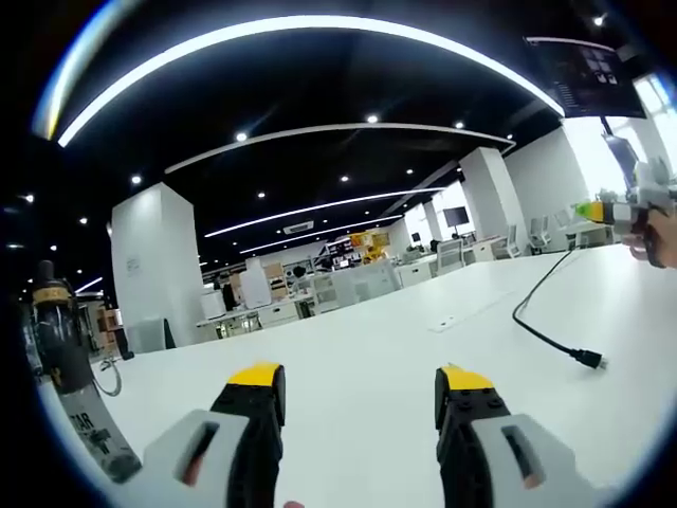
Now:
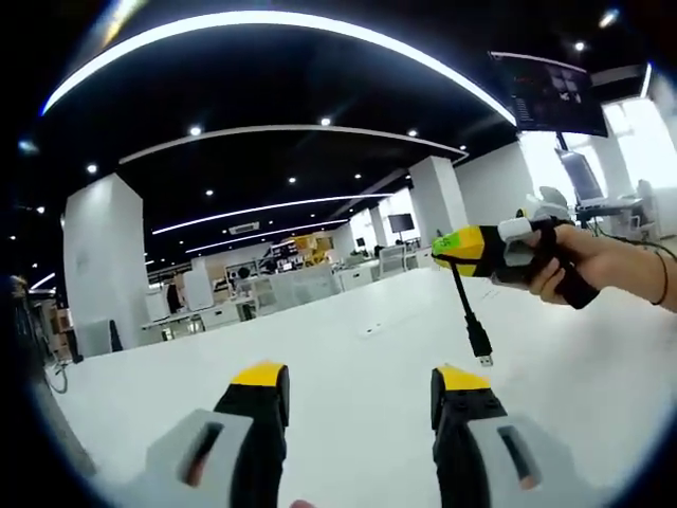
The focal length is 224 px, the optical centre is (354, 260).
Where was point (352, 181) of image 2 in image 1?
[404, 177]
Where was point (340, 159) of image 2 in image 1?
[390, 155]
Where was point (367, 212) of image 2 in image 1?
[421, 207]
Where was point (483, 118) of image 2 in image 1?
[527, 105]
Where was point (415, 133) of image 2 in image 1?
[461, 125]
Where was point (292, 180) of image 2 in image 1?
[344, 179]
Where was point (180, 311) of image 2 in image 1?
[236, 309]
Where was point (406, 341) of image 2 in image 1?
[479, 334]
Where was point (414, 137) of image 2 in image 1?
[460, 128]
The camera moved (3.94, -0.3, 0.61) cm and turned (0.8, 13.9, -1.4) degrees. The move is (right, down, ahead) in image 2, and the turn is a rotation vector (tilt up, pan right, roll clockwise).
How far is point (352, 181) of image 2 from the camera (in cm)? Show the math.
Same point in image 1: (404, 177)
Lens distortion: too large to triangulate
Depth by eye ~ 504.3 cm
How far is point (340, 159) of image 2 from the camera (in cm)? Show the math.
Same point in image 1: (390, 155)
Lens distortion: too large to triangulate
Depth by eye ~ 389.4 cm
